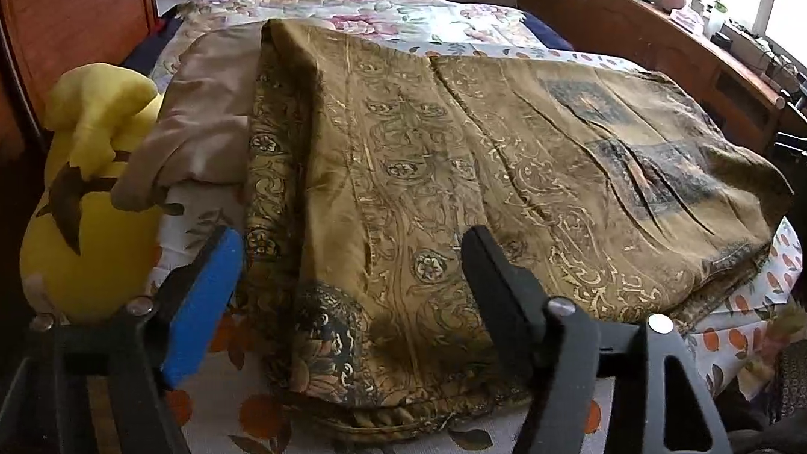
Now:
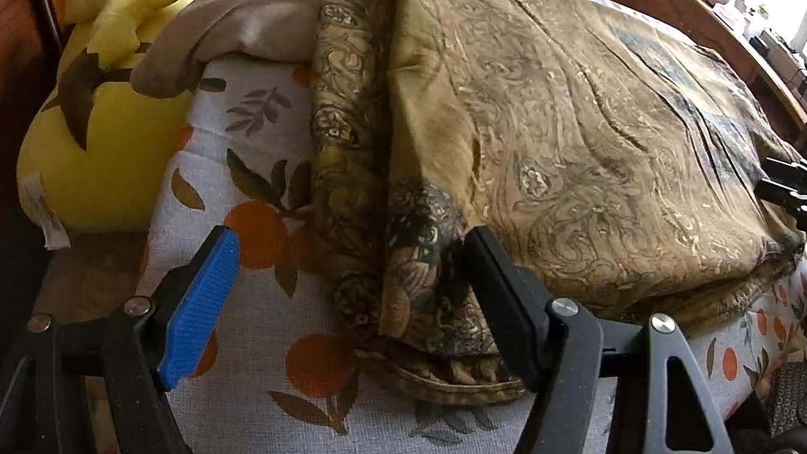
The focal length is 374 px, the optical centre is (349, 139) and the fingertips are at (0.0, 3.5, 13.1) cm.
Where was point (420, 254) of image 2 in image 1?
[315, 334]
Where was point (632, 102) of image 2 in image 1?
[549, 165]
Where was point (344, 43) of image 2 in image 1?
[268, 170]
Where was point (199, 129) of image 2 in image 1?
[166, 249]
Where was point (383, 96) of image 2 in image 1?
[302, 212]
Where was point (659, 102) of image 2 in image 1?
[581, 156]
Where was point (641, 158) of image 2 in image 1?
[540, 228]
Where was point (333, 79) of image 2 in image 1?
[260, 205]
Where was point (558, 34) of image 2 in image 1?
[479, 109]
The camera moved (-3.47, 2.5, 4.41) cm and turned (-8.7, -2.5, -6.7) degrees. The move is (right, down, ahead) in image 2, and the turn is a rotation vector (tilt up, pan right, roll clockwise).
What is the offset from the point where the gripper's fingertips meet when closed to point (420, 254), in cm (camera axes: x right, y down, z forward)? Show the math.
Match in image 1: (315, 334)
Lens distortion: too large to triangulate
Depth ≈ 10.0 cm
Right of the camera ≈ 2.0 cm
Down from the camera ≈ 3.2 cm
Offset = (right, down, depth) - fingertips = (2.0, 3.2, 10.0) - (0.0, 3.5, 13.1) = (2.0, -0.3, -3.1) cm
Would closing now pinch that exact spot? maybe
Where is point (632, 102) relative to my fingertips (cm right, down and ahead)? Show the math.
Match in image 1: (549, 165)
Lens distortion: too large to triangulate
Depth ≈ 19.8 cm
Right of the camera ≈ 19.2 cm
Down from the camera ≈ -2.5 cm
Offset = (right, down, depth) - fingertips = (19.2, -2.5, 19.8) - (0.0, 3.5, 13.1) = (19.2, -6.0, 6.7) cm
Would closing now pinch that exact spot? no
